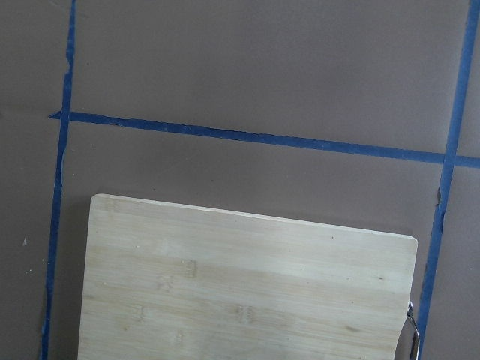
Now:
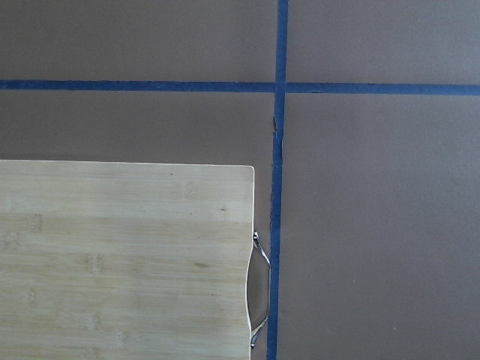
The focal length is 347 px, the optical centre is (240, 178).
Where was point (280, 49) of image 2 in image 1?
[454, 121]
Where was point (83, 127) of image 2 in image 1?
[242, 177]
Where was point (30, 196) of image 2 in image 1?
[187, 242]
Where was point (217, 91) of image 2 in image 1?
[383, 157]
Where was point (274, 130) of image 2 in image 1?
[438, 202]
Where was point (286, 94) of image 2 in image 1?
[455, 167]
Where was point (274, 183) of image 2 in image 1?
[431, 255]
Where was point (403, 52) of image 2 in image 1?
out of view
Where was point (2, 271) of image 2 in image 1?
[152, 311]
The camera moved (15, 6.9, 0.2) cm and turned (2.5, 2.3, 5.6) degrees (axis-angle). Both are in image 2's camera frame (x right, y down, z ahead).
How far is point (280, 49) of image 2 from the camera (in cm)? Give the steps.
Same point in image 1: (454, 121)
Lens distortion: small
With the camera's turn undone = (454, 121) rotated by (-2.5, -2.3, -5.6) degrees = (428, 118)
Disparity in x = 428 - 280 = 148 px
Pixels from centre = 428 - 240 = 188 px
Depth = (focal length * move right - pixels from centre * move ahead) / disparity = (347 * 15 - 188 * 0.2) / 148 = (5205 - 37.6) / 148 = 5167.4 / 148 = 34.9 cm
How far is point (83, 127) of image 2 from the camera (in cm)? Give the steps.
Same point in image 1: (242, 177)
Lens distortion: small
With the camera's turn undone = (242, 177) rotated by (-2.5, -2.3, -5.6) degrees = (229, 193)
Disparity in x = 229 - 83 = 146 px
Pixels from centre = 229 - 240 = -11 px
Depth = (focal length * move right - pixels from centre * move ahead) / disparity = (347 * 15 - (-11) * 0.2) / 146 = (5205 - (-2.2)) / 146 = 5207.2 / 146 = 35.7 cm
